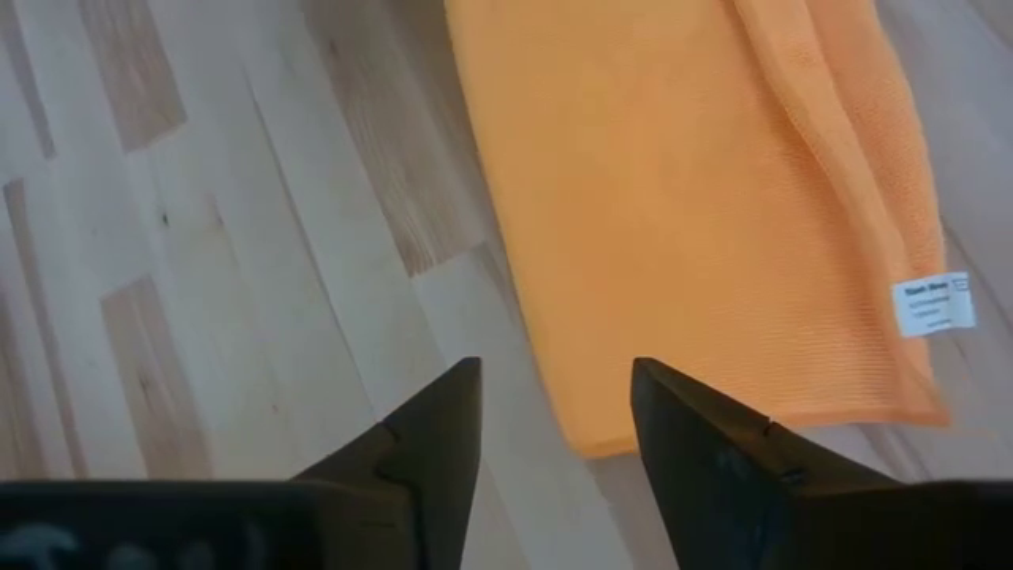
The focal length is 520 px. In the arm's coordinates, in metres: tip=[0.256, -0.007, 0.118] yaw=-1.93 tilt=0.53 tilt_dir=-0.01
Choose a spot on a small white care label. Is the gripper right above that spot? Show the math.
Small white care label: pixel (934, 306)
Spot straight below the gripper: (587, 367)
Gap right in the image: about 0.141 m
Gap up in the image: about 0.025 m
Image right, in the arm's axes = (cos(yaw), sin(yaw)) = (cos(-1.93), sin(-1.93)) = (-0.352, -0.936)
Image up, in the arm's axes = (-sin(yaw), cos(yaw)) = (0.936, -0.352)
Move = gap right * image right + gap up * image up = 0.141 * (-0.352, -0.936) + 0.025 * (0.936, -0.352) = (-0.026, -0.141) m
Goal = tip + move = (0.256, -0.007) + (-0.026, -0.141) = (0.230, -0.148) m
Distance to move = sqrt((-0.026)^2 + (-0.141)^2) = 0.143 m
Lined up (within 0.02 m)? 0.143 >= 0.02, so no
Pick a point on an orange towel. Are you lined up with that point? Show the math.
Orange towel: pixel (698, 129)
Spot straight below the gripper: (587, 367)
Gap right in the image: about 0.054 m
Gap up in the image: about 0.108 m
Image right, in the arm's axes = (cos(yaw), sin(yaw)) = (cos(-1.93), sin(-1.93)) = (-0.352, -0.936)
Image up, in the arm's axes = (-sin(yaw), cos(yaw)) = (0.936, -0.352)
Move = gap right * image right + gap up * image up = 0.054 * (-0.352, -0.936) + 0.108 * (0.936, -0.352) = (0.082, -0.089) m
Goal = tip + move = (0.256, -0.007) + (0.082, -0.089) = (0.338, -0.096) m
Distance to move = sqrt(0.082^2 + (-0.089)^2) = 0.121 m
Lined up (within 0.02 m)? 0.121 >= 0.02, so no
